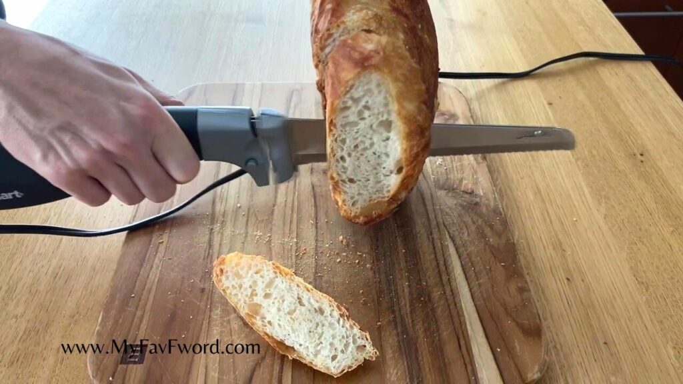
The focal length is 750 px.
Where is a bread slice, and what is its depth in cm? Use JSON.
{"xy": [292, 313], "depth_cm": 50.4}
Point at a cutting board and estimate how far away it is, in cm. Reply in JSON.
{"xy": [371, 271], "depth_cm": 54.8}
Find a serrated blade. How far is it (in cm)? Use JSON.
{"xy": [443, 139], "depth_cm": 55.3}
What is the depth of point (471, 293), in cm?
53.6
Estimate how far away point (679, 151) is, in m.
0.627
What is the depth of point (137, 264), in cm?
55.3
